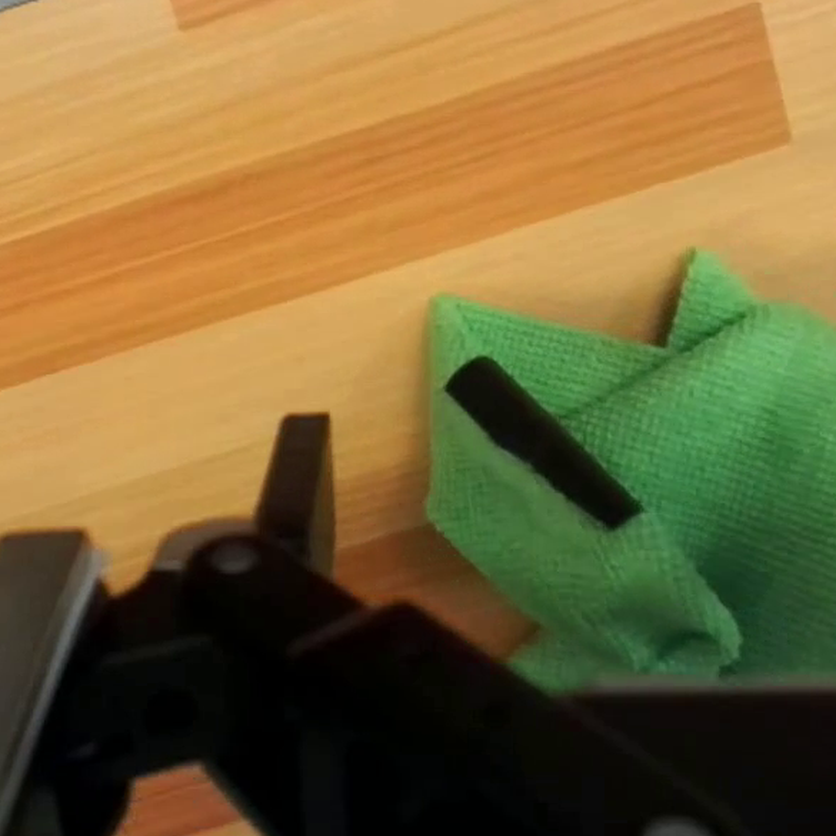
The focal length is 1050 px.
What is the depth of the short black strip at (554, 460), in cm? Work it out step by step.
Physical span ≈ 4.7 cm
Endpoints: (460, 366), (619, 525)
Span in the image = √((619 - 460)² + (525 - 366)²) = 225 px
Depth = focal length · physical span / span in the image = 1050 · 4.7 / 225 = 21.9 cm
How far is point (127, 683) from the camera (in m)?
0.109
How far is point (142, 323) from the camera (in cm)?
23.7
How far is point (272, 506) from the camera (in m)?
0.127
